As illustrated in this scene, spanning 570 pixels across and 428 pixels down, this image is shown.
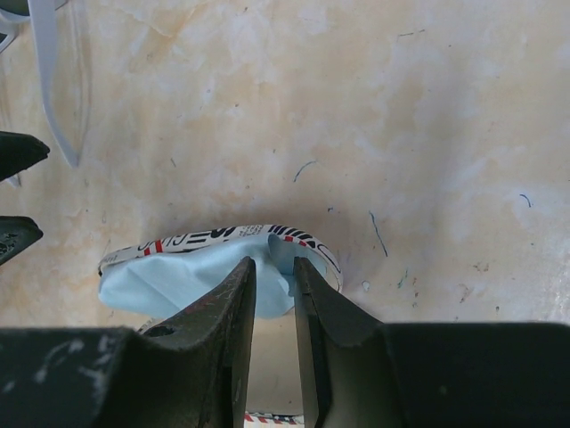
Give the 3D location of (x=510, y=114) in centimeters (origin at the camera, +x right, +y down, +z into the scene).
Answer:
(9.9, -4.5, 15.1)

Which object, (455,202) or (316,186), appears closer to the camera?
(455,202)

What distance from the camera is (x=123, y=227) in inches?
10.95

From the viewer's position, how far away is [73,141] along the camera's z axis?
307mm

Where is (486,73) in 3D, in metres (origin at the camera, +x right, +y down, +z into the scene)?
(0.090, -0.064, 0.154)

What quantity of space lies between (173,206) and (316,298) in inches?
7.06

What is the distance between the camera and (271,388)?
0.710ft

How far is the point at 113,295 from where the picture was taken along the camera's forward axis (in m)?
0.209

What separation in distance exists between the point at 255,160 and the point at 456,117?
0.369ft

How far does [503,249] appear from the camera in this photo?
0.154 metres

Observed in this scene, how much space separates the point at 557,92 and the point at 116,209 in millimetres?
289

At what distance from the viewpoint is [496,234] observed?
0.155 m

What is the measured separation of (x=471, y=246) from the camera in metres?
0.160

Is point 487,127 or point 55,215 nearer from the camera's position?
point 487,127

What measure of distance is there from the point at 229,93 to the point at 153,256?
0.113m

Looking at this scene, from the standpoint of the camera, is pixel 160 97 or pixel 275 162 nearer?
pixel 275 162

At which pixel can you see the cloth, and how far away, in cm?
[178,281], 18.4 cm

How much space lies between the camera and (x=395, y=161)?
0.175 meters
